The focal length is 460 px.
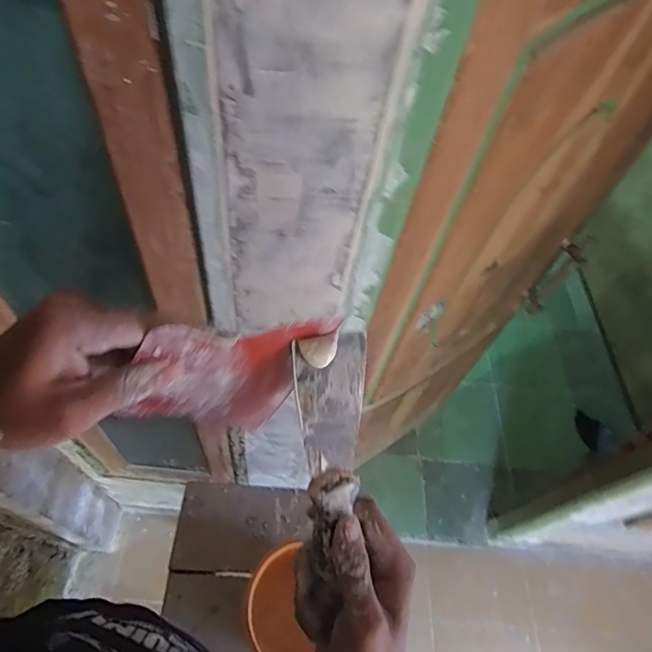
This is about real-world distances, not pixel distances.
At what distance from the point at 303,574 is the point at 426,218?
1.608 feet

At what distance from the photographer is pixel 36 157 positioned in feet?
3.816

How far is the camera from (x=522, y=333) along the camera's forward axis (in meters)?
2.273

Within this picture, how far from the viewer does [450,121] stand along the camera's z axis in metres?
0.498

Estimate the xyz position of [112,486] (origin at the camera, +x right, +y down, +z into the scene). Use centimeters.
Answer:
(-70.2, 52.3, 150.7)

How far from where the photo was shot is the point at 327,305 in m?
0.642

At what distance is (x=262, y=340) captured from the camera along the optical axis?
0.253 metres

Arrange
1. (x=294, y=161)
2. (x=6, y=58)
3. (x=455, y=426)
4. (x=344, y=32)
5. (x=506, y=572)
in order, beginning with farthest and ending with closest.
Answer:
(x=455, y=426) → (x=506, y=572) → (x=6, y=58) → (x=294, y=161) → (x=344, y=32)

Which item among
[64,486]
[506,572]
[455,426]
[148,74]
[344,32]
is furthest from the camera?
[455,426]

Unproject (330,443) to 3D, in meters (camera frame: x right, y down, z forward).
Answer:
(0.003, 0.072, 0.287)

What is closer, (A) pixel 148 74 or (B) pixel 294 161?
(A) pixel 148 74

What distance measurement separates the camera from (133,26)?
0.346 meters

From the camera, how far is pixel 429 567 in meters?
1.971

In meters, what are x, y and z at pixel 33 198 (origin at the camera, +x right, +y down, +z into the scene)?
(-0.811, -0.355, 1.217)

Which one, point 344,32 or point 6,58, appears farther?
point 6,58

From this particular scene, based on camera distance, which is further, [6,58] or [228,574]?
[6,58]

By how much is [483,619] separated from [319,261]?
181.0cm

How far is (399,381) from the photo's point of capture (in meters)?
1.305

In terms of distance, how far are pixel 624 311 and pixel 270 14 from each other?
2.442m

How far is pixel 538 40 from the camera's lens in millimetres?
489

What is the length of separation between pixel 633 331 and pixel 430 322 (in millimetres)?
1662

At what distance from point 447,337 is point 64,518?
1.202 metres

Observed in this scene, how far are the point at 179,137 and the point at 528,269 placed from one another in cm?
104.2
